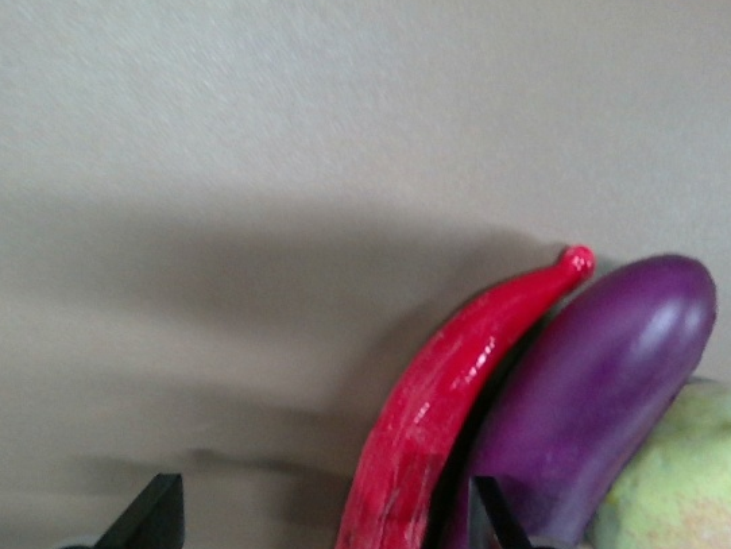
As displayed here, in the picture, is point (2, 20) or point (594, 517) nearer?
point (2, 20)

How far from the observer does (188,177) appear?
143 mm

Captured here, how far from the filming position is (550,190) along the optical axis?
6.33 inches

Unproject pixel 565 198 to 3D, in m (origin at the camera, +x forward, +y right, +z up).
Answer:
(0.162, 0.062, 0.023)

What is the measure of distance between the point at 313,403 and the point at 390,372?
0.026 meters

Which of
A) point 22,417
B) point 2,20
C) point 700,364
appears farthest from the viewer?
point 700,364

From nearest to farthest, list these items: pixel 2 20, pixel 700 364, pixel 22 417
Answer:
pixel 2 20
pixel 22 417
pixel 700 364

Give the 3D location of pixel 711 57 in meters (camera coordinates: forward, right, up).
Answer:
(0.160, 0.105, 0.066)

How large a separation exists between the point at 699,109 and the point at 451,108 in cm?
8.0

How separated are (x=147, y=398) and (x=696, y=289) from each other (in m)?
0.154

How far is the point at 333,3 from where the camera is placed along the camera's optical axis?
0.139 meters

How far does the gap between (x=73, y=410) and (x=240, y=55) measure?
11.2 centimetres

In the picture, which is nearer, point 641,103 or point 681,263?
point 681,263

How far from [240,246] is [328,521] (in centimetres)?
9.9

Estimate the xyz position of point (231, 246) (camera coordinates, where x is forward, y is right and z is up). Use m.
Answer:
(0.149, -0.038, 0.008)

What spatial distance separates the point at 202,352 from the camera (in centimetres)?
15.4

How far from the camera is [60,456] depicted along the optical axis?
6.06 inches

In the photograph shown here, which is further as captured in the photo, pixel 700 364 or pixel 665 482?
pixel 700 364

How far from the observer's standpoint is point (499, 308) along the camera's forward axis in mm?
155

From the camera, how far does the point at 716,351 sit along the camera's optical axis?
0.608 feet

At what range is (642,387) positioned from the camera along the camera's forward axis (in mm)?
133

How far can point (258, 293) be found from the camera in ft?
0.502

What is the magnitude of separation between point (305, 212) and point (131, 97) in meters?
0.054
